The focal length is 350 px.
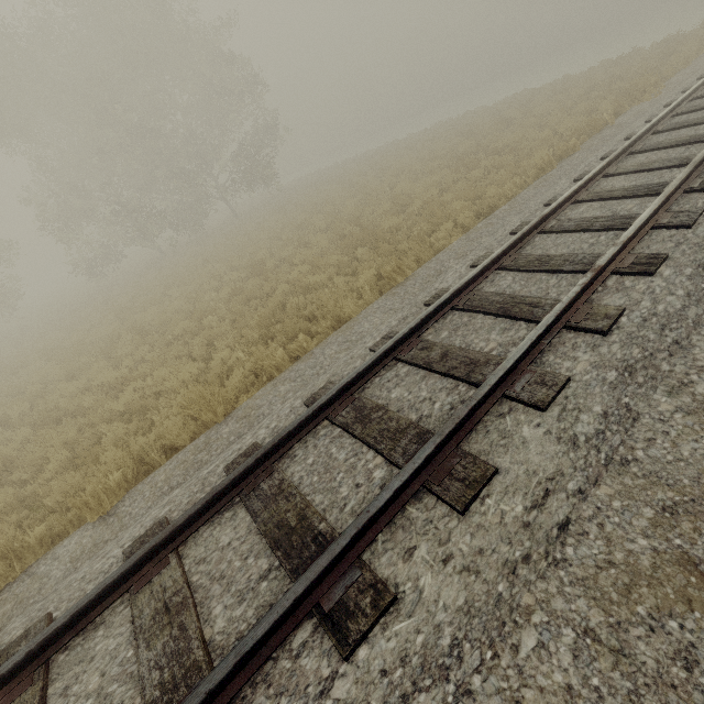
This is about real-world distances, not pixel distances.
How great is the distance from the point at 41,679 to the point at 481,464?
4.00 meters

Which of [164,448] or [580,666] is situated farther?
[164,448]

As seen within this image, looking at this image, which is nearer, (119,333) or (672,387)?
(672,387)

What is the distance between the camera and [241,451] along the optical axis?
4.37m

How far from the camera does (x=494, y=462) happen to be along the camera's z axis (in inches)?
117

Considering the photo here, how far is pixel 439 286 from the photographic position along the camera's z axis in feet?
19.4

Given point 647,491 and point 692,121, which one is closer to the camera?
point 647,491

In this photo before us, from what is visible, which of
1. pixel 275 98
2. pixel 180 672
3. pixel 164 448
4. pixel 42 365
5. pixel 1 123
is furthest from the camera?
pixel 275 98

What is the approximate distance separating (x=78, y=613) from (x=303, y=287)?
7.47 meters

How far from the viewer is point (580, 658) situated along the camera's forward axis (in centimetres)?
198

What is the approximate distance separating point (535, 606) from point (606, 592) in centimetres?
43

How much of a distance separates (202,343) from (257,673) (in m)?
7.92

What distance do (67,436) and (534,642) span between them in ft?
27.3

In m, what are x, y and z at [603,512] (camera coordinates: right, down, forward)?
(1.79, 1.14, 2.51)

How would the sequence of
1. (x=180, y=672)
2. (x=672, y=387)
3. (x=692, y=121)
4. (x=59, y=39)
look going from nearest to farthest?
(x=180, y=672) < (x=672, y=387) < (x=692, y=121) < (x=59, y=39)

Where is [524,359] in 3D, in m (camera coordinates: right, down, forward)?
(1.79, 0.07, 3.67)

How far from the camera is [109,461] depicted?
210 inches

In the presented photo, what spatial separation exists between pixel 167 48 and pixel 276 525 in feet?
104

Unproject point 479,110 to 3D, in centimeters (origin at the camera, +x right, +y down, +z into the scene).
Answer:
(969, -1841, 2684)

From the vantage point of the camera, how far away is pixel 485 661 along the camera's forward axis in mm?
2111
